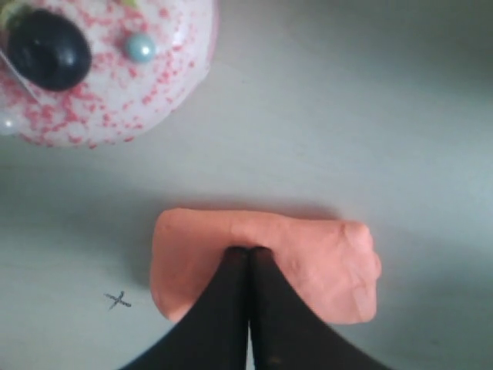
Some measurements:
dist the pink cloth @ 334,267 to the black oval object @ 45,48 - 97 millimeters
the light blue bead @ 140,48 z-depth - 76 millimeters
